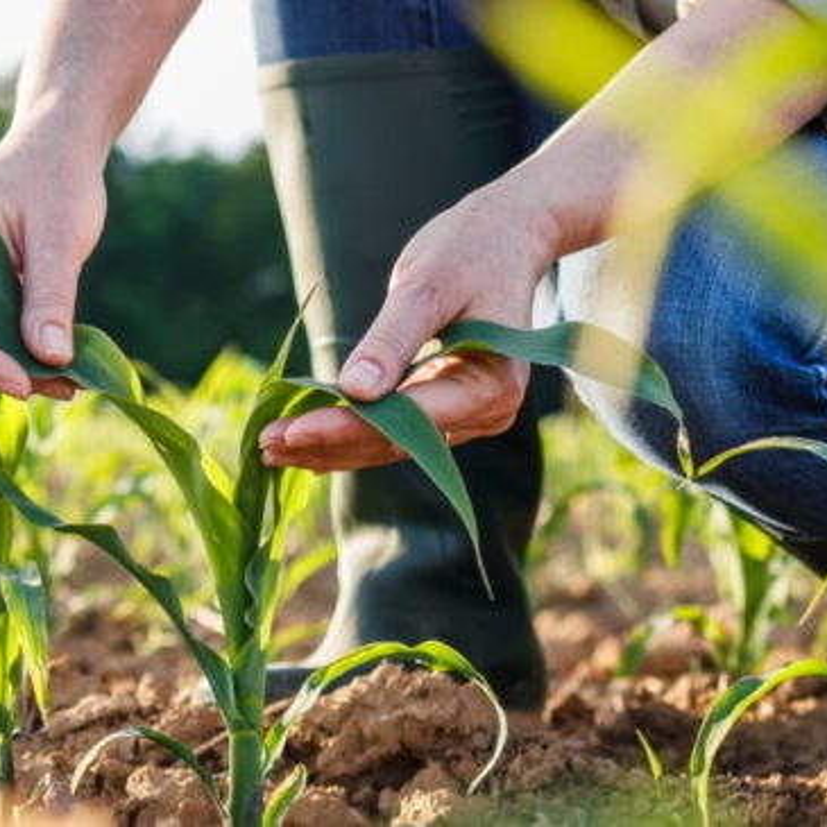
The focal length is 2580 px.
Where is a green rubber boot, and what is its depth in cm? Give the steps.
Pixel: (343, 263)
Edges: (365, 55), (506, 703)
Span in pixels = √((506 − 365)² + (703 − 55)²) = 663 px
True span ≈ 38.3 cm
Distance from the camera = focal length × true span / span in pixels = 2580 × 38.3 / 663 = 149.0 cm
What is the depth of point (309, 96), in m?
1.491
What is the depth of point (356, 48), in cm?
148.0
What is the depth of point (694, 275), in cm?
130.0
